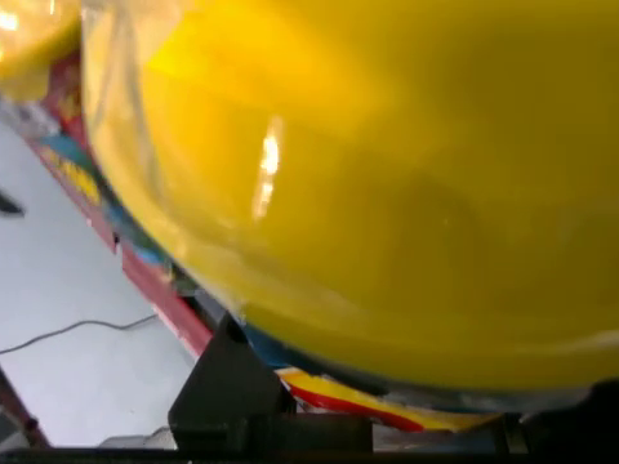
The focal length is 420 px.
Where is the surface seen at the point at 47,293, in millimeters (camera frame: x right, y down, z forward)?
(-835, 196, 1442)

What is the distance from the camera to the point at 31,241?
5.051 feet

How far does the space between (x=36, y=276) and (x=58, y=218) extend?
0.21 meters

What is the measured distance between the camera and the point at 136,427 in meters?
1.21

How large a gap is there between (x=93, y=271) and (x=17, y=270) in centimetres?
27.1

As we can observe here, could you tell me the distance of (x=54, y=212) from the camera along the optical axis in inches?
62.16

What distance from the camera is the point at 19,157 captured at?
5.659 feet

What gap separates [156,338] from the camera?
1.31 meters

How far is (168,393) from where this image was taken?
4.045 ft

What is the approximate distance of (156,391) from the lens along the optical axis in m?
1.25

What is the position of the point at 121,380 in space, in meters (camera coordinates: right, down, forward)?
(-0.537, 0.430, 1.280)

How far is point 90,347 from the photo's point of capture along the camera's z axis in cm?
134.4

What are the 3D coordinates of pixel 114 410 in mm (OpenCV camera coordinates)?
(-544, 502, 1247)

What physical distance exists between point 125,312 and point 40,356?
0.28 m

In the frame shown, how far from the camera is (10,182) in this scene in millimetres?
1676
